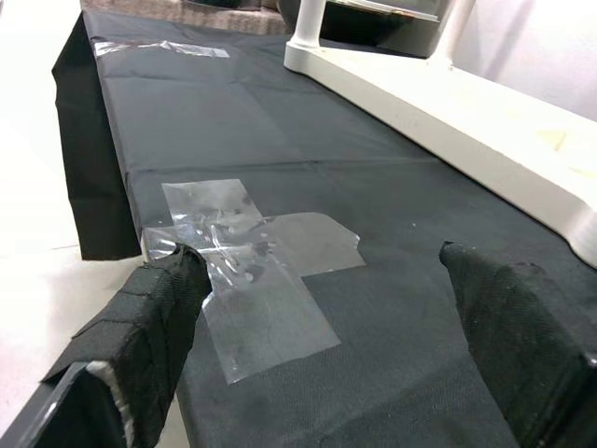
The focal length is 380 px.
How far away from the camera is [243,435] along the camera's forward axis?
13.4 cm

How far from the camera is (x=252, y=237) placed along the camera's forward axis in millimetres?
230

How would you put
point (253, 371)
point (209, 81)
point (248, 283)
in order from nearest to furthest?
point (253, 371)
point (248, 283)
point (209, 81)

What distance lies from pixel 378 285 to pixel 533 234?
172 millimetres

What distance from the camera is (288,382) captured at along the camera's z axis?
155mm

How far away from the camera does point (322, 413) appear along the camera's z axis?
0.15 meters

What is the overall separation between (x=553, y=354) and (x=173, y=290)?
0.07 meters

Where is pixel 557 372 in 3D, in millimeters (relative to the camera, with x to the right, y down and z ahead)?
(42, 25, 62)

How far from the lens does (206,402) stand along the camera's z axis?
14.2 cm

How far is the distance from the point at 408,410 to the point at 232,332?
0.08 m

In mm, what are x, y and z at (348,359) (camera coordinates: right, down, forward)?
(21, 61, 170)

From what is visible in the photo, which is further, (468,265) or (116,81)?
(116,81)

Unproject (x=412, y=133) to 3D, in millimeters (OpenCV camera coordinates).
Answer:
(125, -100, 430)

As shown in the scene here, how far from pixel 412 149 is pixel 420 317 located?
25.7 cm

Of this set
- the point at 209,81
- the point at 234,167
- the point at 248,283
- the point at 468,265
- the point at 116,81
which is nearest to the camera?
the point at 468,265

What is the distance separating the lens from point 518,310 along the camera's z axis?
73 mm

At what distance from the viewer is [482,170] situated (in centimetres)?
36.4

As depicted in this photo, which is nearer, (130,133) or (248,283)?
(248,283)

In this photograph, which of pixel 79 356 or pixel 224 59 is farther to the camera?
pixel 224 59

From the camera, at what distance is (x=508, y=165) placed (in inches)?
13.55

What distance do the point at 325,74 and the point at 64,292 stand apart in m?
0.86

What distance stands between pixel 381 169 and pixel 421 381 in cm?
22.1

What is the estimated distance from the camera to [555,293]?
69 millimetres
